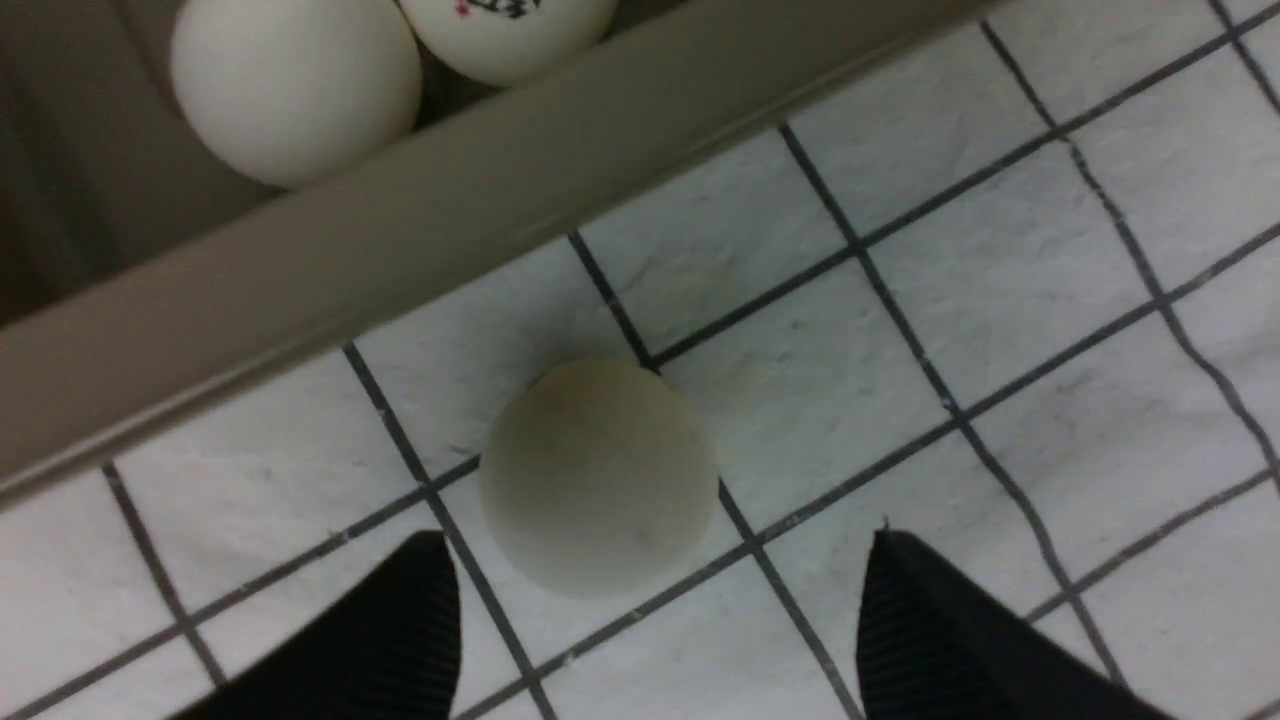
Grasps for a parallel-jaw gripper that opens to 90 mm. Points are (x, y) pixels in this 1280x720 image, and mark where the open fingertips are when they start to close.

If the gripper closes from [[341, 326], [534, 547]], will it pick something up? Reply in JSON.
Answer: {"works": false, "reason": "finger_hits_object"}

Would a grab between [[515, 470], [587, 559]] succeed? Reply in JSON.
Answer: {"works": false, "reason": "too_narrow"}

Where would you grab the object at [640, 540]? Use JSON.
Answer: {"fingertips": [[447, 400], [753, 557]]}

